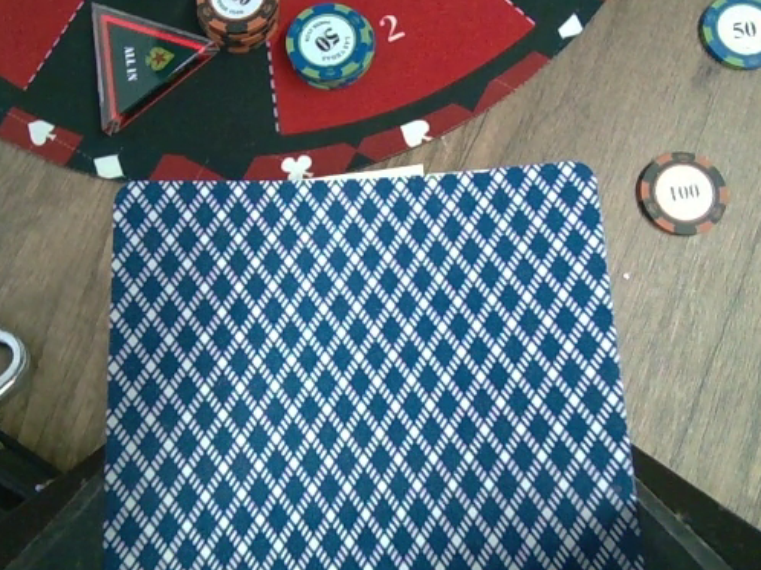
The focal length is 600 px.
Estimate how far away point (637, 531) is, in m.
0.066
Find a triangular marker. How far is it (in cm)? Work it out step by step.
Position in the image: (145, 55)
Endpoints: (96, 69), (209, 59)
Apparent size = sqrt((209 - 96)^2 + (69 - 59)^2) = 113 px
True size: about 5.7 cm
Distance from the camera = focal length * true size / apparent size = 600 * 5.7 / 113 = 30.3 cm
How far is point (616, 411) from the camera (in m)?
0.069
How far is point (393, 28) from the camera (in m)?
0.300
